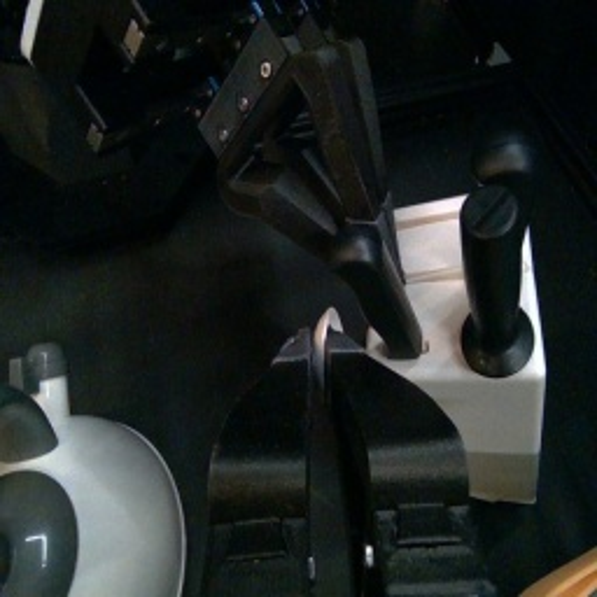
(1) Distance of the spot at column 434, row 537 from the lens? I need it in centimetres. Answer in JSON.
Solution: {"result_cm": 6.9}
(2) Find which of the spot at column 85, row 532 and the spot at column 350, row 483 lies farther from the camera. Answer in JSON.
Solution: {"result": "spot at column 85, row 532"}
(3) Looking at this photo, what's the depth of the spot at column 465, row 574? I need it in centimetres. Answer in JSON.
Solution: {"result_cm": 6.4}
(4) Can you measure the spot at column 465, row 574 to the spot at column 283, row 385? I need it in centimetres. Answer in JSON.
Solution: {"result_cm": 5.1}
